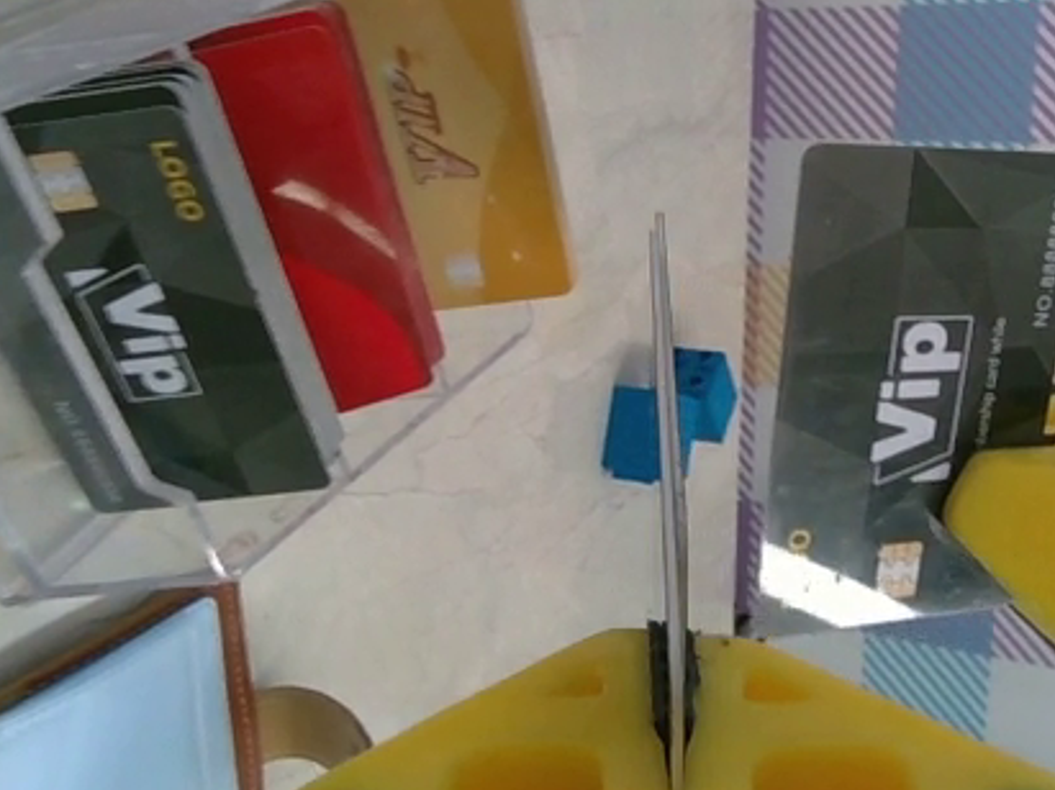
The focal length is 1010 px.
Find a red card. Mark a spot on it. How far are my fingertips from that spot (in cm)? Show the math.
Where the fingertips would meet: at (679, 694), depth ≈ 9.3 cm
Red card: at (288, 80), depth ≈ 19.3 cm
Ahead = object depth - fingertip depth = 19.3 - 9.3 = 10.0 cm
Right of the fingertips ≈ -7.4 cm
Down from the fingertips ≈ -8.0 cm
Total distance = √(ahead² + right² + down²) = √(10.0² + (-7.4)² + (-8.0)²) = 14.8 cm
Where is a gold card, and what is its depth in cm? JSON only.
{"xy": [437, 26], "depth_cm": 21.9}
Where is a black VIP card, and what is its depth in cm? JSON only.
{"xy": [933, 252], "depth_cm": 16.0}
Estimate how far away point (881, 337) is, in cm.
16.3
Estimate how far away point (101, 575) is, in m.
0.225
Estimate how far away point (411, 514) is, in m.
0.335
